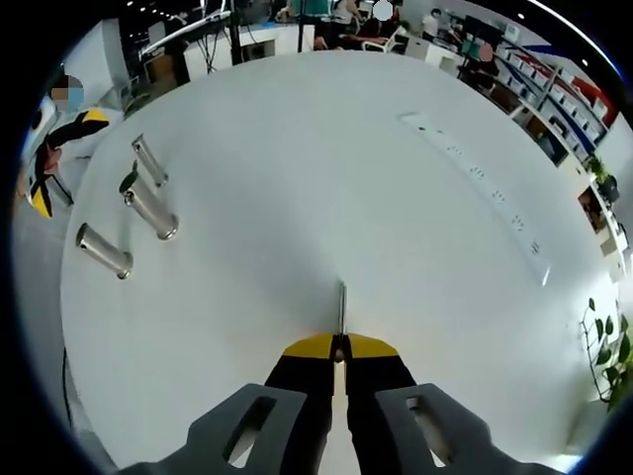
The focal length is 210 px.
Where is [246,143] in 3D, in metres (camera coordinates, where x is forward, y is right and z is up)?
(0.199, -0.091, 0.106)

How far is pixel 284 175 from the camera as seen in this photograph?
0.18 meters

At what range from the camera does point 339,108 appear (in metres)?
0.25

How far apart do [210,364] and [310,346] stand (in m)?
0.08

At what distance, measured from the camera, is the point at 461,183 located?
20.1cm

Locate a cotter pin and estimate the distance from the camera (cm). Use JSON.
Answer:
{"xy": [341, 302], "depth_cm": 13.4}

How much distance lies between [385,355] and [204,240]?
14.9 cm

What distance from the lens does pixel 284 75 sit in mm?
307

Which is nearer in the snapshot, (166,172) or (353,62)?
(166,172)

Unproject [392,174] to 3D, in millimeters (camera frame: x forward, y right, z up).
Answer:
(192, 61, 65)

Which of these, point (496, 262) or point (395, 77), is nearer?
point (496, 262)

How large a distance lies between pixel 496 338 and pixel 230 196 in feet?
0.87

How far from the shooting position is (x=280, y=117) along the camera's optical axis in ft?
0.74

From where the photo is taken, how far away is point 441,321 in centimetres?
13.2

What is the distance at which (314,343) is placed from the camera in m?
0.10

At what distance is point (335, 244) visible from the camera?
0.502ft

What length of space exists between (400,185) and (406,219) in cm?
3.8

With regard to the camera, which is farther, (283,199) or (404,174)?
(404,174)
